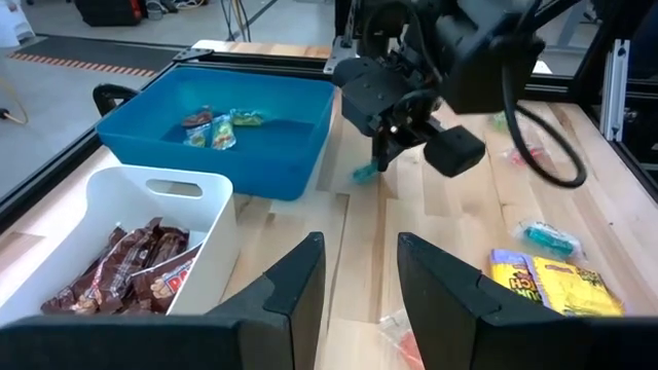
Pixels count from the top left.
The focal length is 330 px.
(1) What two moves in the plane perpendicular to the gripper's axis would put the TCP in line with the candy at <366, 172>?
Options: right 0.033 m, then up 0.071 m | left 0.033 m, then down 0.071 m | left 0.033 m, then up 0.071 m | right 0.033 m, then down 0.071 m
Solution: right 0.033 m, then down 0.071 m
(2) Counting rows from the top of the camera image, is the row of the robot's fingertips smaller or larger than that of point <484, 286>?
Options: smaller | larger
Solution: smaller
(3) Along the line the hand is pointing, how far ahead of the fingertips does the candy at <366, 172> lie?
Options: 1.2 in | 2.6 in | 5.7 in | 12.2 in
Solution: 12.2 in
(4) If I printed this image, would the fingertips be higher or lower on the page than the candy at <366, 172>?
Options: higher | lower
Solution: lower
